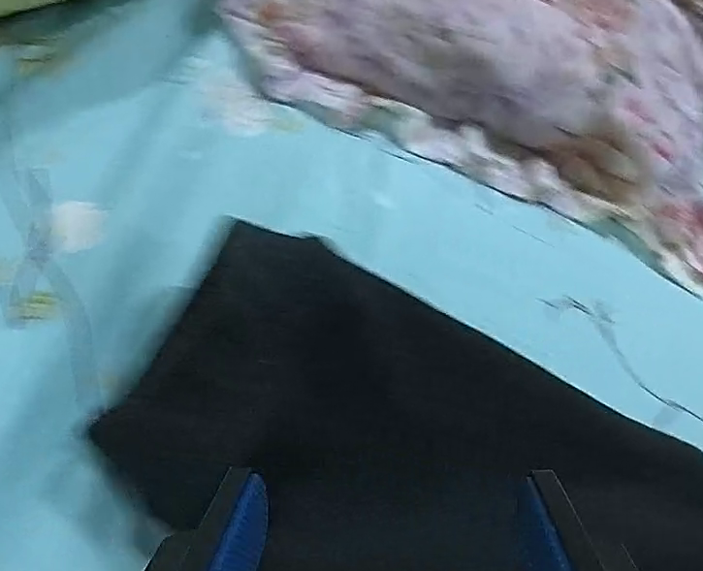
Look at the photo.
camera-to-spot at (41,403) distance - 18.9 cm.
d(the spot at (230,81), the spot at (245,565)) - 30.9 cm.
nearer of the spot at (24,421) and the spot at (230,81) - The spot at (24,421).
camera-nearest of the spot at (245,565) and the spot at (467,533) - The spot at (245,565).
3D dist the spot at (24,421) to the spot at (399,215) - 23.2 cm.
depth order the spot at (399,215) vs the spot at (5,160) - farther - The spot at (399,215).
